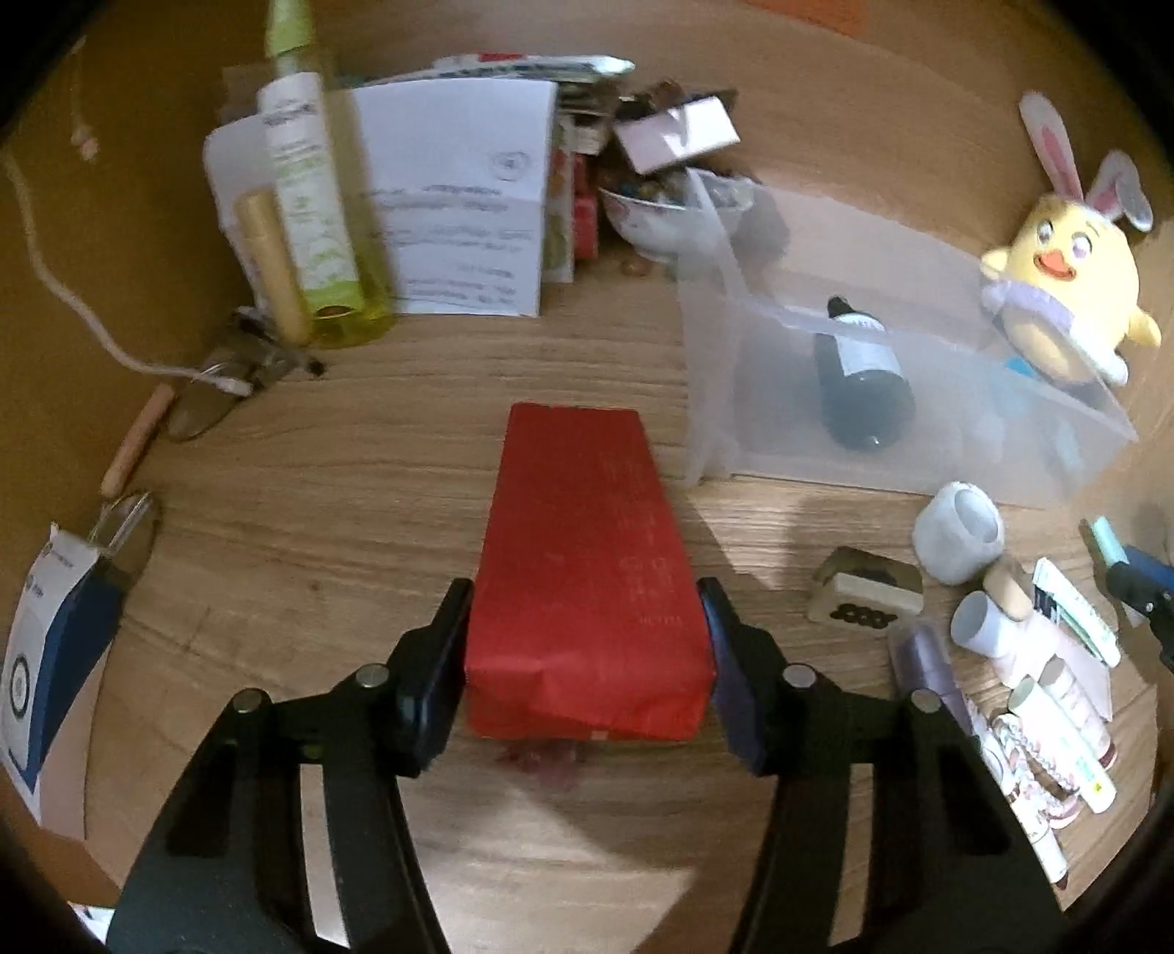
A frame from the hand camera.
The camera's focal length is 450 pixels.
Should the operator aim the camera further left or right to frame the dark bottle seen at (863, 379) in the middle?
right

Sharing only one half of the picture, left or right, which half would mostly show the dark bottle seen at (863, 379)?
right

